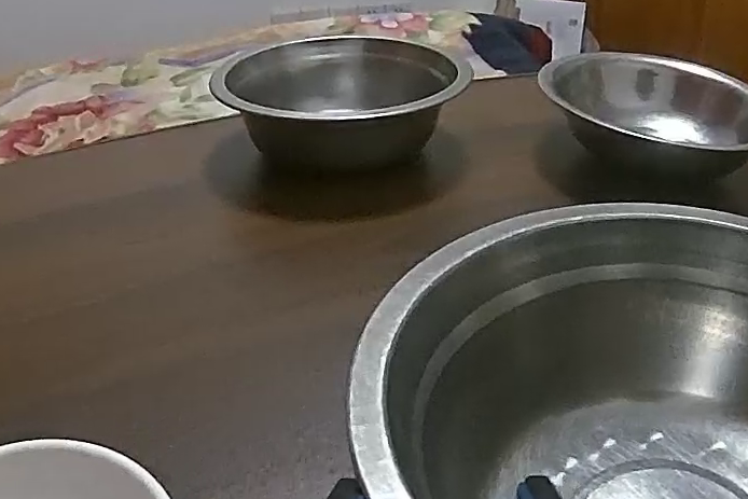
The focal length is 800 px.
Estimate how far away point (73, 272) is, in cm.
30.2
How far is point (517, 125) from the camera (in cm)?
43.8
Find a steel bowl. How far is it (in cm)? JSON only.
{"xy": [337, 92], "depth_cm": 42.7}
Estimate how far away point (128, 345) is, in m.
0.27
